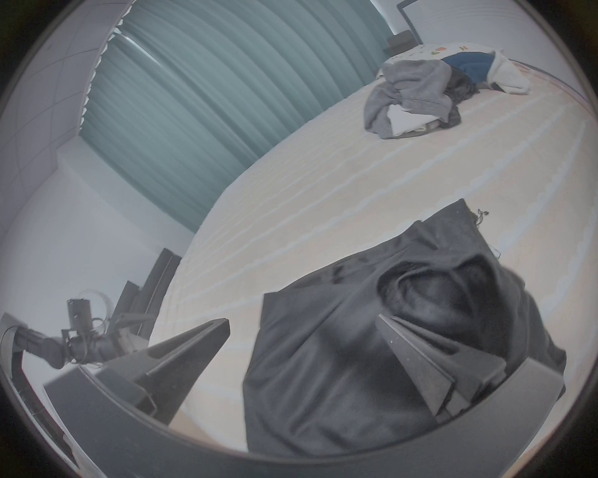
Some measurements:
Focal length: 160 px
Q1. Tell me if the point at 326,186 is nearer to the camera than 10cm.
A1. No.

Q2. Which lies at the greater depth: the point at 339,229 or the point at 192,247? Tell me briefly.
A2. The point at 192,247 is the more distant one.

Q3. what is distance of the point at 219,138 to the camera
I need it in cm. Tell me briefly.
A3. That's 133.1cm.

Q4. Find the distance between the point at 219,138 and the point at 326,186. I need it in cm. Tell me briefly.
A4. Best guess: 157.8cm.

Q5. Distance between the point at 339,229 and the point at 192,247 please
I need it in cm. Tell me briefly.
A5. 95.0cm or so.

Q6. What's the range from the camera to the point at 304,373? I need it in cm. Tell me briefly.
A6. Its depth is about 13.1cm.

